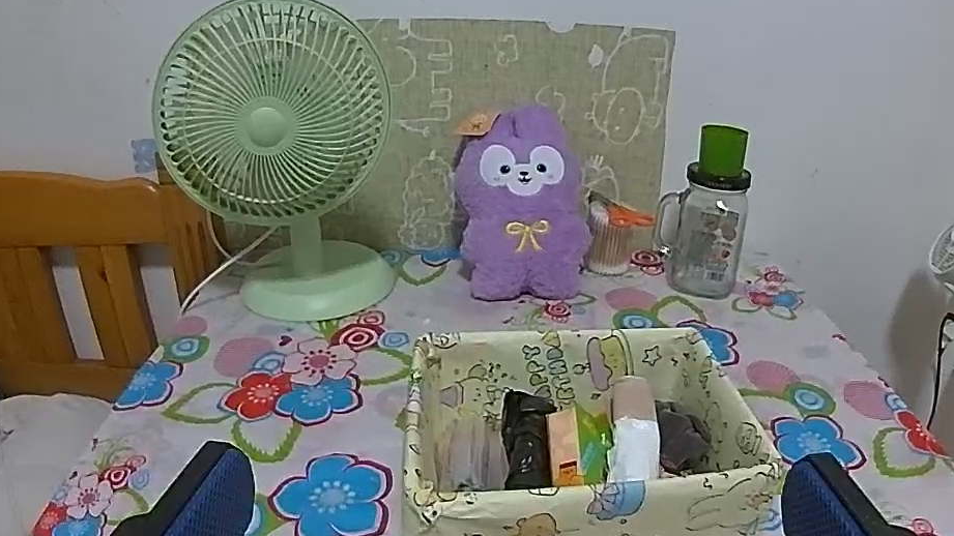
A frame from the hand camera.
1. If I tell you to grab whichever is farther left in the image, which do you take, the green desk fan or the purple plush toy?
the green desk fan
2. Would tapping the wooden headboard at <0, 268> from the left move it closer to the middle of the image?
yes
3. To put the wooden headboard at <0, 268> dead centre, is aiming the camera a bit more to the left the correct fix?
yes
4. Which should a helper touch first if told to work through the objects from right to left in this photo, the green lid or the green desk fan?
the green lid
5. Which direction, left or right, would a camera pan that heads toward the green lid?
right
